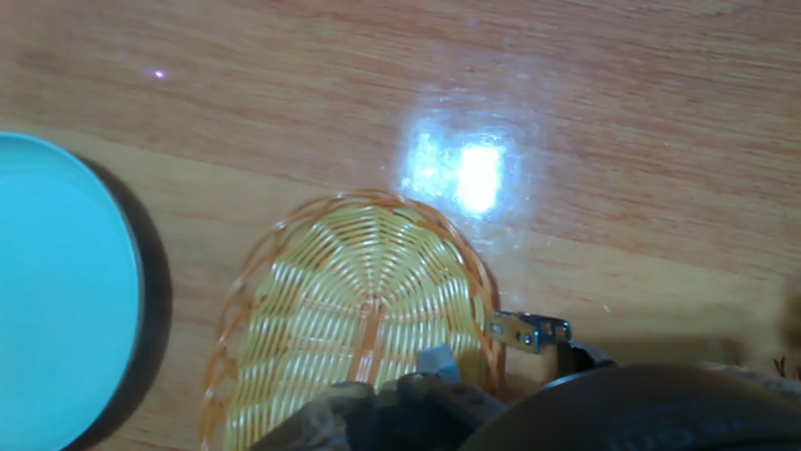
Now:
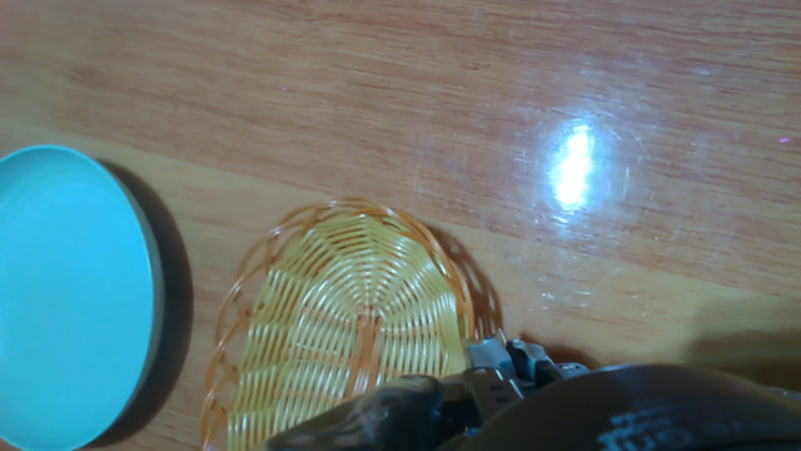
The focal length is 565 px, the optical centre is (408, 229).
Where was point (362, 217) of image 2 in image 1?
[371, 208]
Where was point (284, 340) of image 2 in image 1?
[283, 332]
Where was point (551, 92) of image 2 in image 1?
[542, 95]
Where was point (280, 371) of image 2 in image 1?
[278, 363]
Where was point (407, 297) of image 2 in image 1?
[412, 284]
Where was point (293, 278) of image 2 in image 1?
[295, 270]
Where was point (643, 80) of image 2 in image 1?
[624, 88]
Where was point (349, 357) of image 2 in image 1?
[351, 345]
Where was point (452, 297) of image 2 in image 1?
[464, 282]
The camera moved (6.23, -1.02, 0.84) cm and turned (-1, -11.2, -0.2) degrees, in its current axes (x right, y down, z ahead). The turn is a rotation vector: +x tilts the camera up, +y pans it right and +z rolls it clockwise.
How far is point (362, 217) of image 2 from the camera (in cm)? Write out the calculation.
Match in image 1: (371, 208)
Lens distortion: small
With the camera's turn undone = (371, 208) rotated by (1, 11.2, 0.2) degrees = (482, 198)
Shift in x = 482 − 362 = 120 px
Pixels from centre = 482 − 408 = 74 px
Depth = (focal length × move right − pixels from centre × move ahead) ÷ shift = (565 × 6.23 − 74 × 0.84) ÷ 120 = (3519.95 − 62.16) ÷ 120 = 3457.79 ÷ 120 = 28.8 cm
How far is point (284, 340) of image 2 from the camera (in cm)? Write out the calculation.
Match in image 1: (283, 332)
Lens distortion: small
With the camera's turn undone = (283, 332) rotated by (1, 11.2, 0.2) degrees = (395, 319)
Shift in x = 395 − 284 = 111 px
Pixels from centre = 395 − 408 = -13 px
Depth = (focal length × move right − pixels from centre × move ahead) ÷ shift = (565 × 6.23 − (-13) × 0.84) ÷ 111 = (3519.95 − (-10.92)) ÷ 111 = 3530.87 ÷ 111 = 31.8 cm
